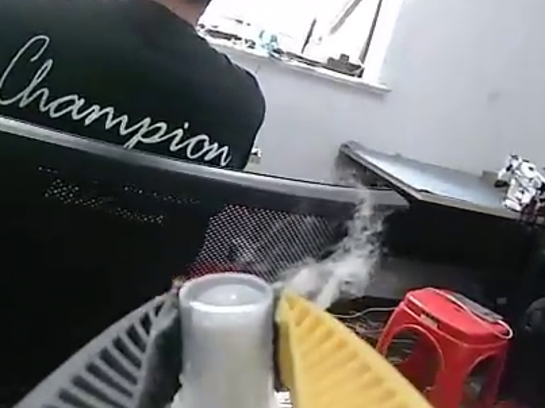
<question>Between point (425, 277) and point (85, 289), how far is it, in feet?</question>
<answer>5.2</answer>
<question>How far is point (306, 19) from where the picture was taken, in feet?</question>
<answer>6.4</answer>
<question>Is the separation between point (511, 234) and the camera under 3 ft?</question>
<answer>No.</answer>
